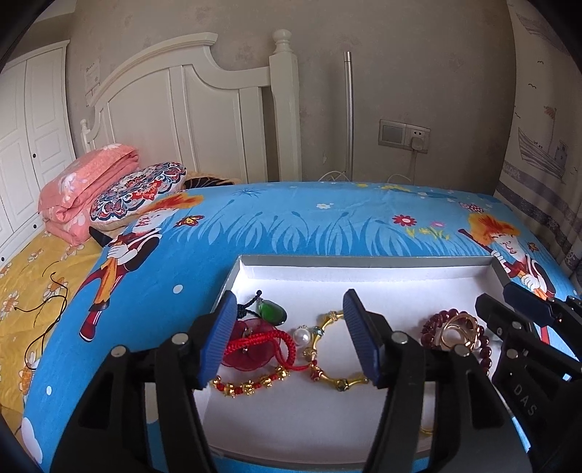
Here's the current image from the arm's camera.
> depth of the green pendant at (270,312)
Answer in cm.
18.8
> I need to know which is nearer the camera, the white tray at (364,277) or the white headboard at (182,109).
white tray
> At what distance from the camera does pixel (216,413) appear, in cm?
11.9
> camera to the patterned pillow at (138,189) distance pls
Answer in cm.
53.2
